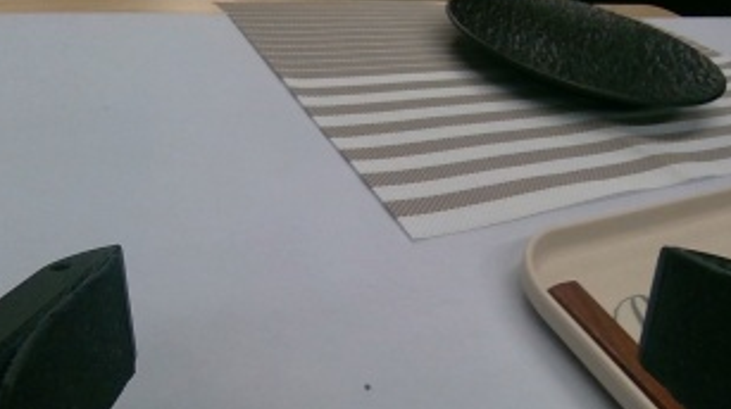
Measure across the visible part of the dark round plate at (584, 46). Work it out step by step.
Real span ~ 20.1 cm
Edge pixels: (449, 4), (720, 95)
Apparent span = sqrt((720 - 449)**2 + (95 - 4)**2) = 286 px
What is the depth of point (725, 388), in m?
0.08
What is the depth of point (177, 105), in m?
0.28
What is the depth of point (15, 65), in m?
0.28
